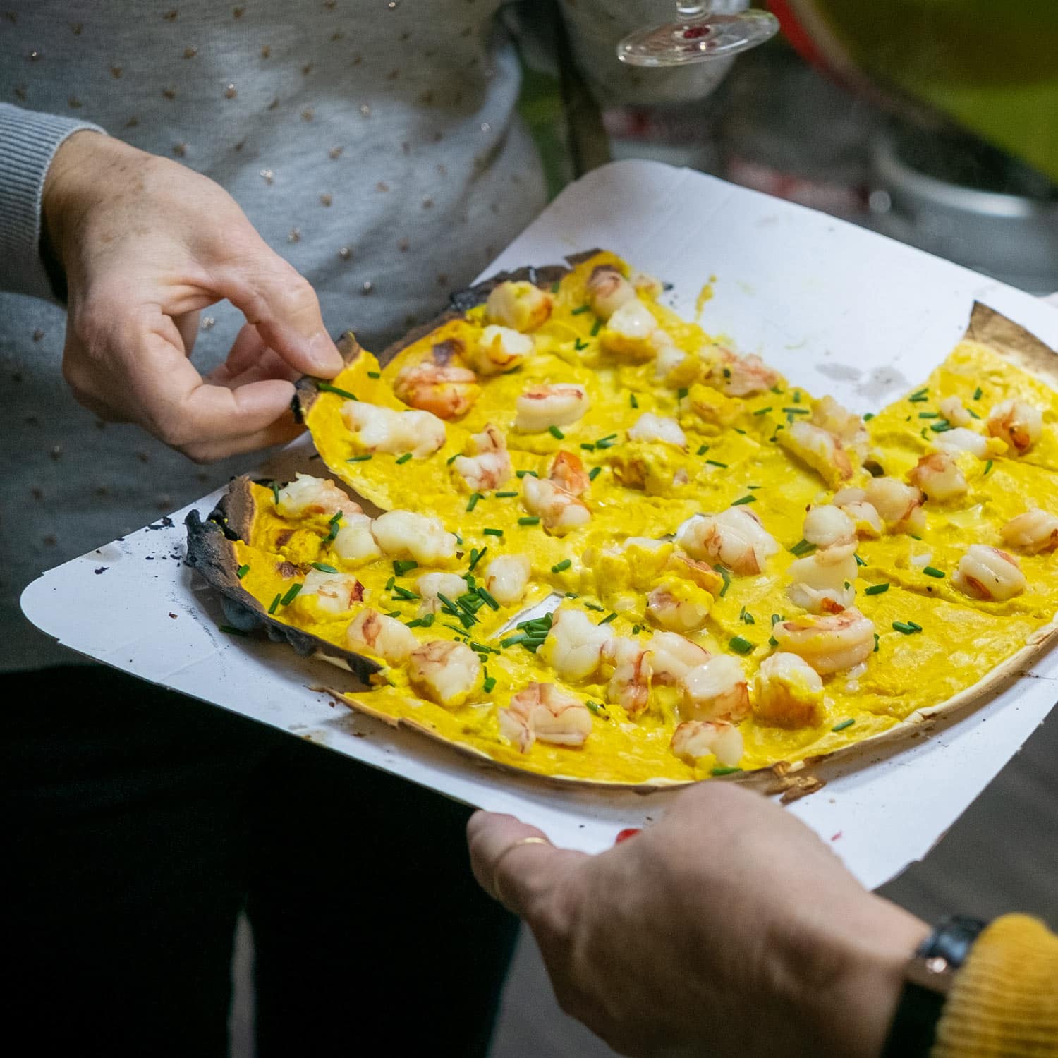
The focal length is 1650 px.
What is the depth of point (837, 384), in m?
0.751
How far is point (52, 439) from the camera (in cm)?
72.1
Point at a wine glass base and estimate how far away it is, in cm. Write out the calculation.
Position in the image: (697, 38)
Edges: (617, 53), (778, 23)
Size in the image = √((778 - 617)² + (53 - 23)²) = 164 px
True size ≈ 6.8 cm
Depth = focal length × true size / size in the image = 1650 × 6.8 / 164 = 68.4 cm
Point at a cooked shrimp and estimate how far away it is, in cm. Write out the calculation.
Position in the image: (827, 639)
Edges: (774, 638), (873, 640)
Size in the image = √((873 - 774)² + (640 - 638)²) = 99 px
True size ≈ 3.6 cm
Depth = focal length × true size / size in the image = 1650 × 3.6 / 99 = 60.0 cm
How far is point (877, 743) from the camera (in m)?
0.585
